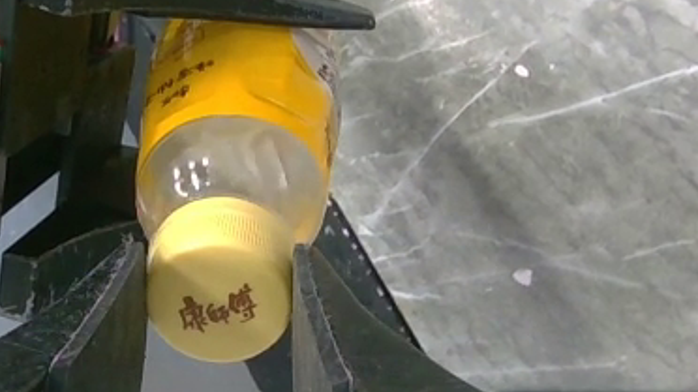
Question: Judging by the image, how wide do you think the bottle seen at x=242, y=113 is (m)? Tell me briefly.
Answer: Looks like 0.046 m.

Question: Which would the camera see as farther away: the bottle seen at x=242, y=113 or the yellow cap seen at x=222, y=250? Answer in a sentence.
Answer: The bottle is further away.

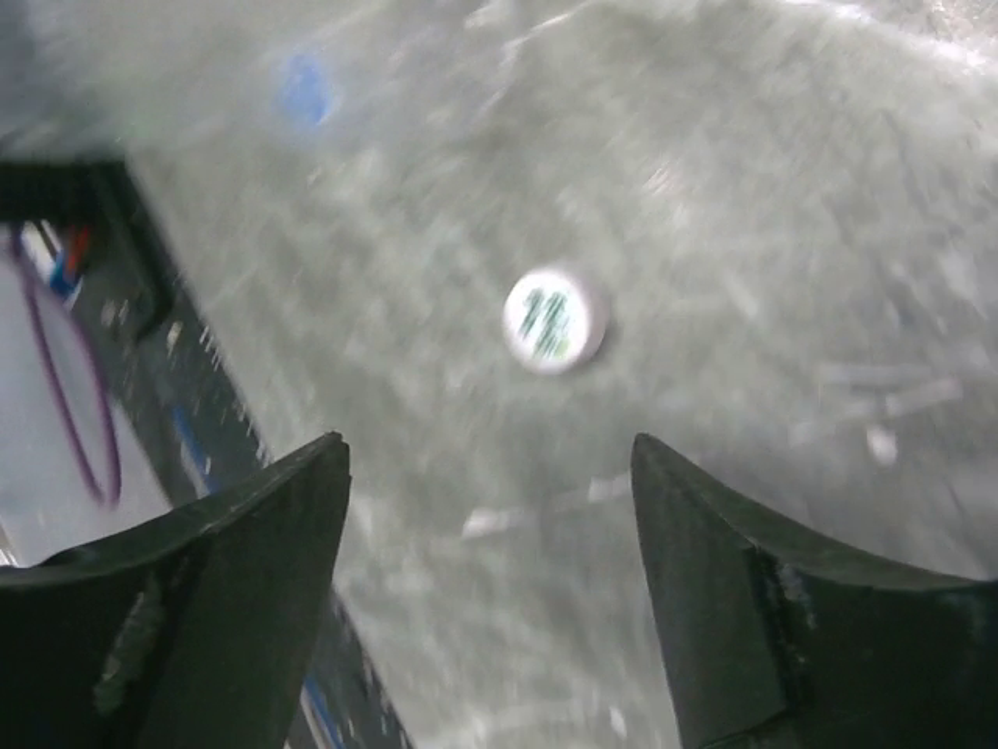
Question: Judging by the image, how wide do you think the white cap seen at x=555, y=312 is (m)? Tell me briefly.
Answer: Looks like 0.032 m.

